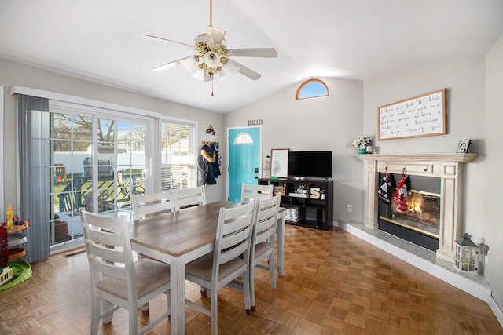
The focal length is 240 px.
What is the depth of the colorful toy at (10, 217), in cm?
248.7
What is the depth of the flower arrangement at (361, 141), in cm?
401.6
